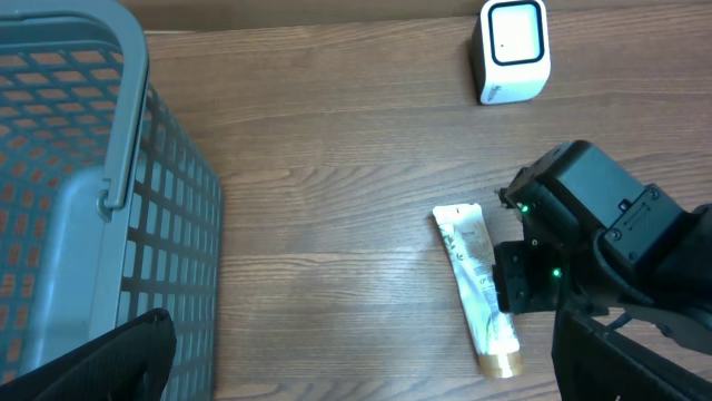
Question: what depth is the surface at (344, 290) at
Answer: About 479 mm from the camera.

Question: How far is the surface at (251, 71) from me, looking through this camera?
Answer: 575 mm or so.

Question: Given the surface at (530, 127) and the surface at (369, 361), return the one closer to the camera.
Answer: The surface at (369, 361), I think.

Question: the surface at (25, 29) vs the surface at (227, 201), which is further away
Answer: That would be the surface at (227, 201).

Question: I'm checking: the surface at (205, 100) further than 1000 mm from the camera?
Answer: No.

